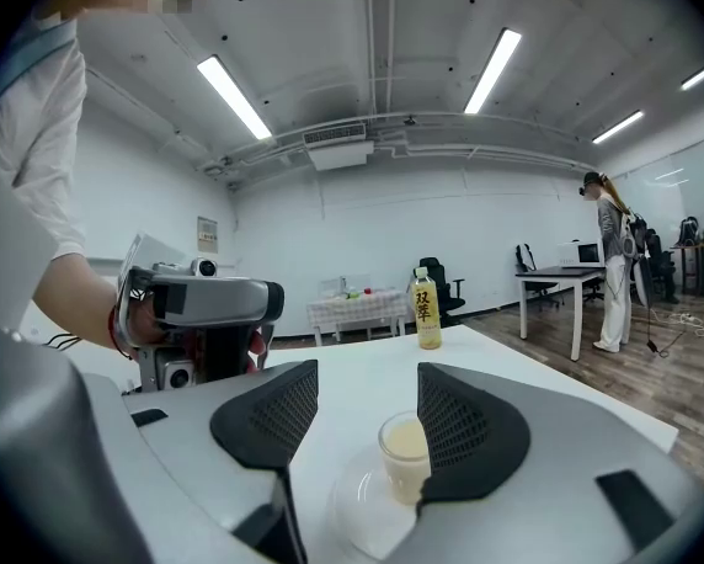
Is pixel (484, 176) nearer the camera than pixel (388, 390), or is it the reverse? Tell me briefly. Pixel (388, 390).
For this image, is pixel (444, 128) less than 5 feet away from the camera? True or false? False.
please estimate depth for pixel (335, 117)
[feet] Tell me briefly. 7.4 feet or so.
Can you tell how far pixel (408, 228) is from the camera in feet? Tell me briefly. Maybe 9.4 feet.
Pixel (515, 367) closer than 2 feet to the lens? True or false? True.
